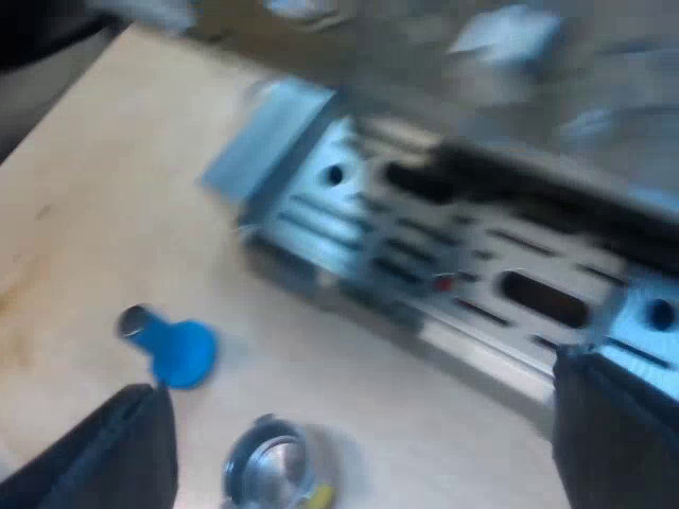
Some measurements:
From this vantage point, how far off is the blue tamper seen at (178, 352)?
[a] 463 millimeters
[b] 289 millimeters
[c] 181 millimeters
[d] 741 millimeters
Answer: a
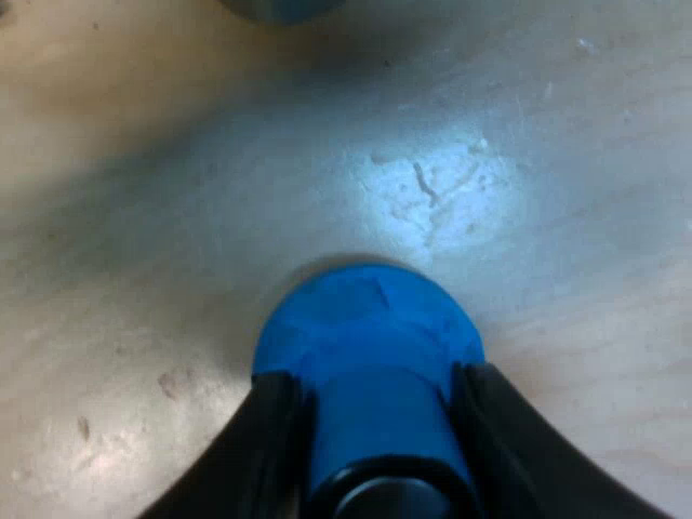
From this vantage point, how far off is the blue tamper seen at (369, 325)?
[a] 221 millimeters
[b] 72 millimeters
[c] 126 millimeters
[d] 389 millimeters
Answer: c
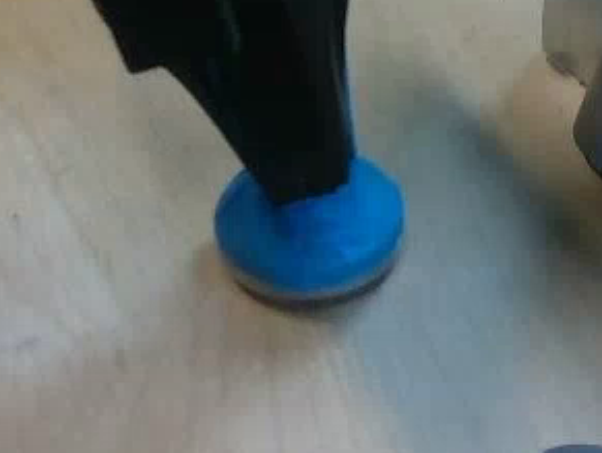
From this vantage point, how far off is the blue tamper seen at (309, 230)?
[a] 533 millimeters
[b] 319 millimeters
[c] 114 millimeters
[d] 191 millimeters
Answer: b
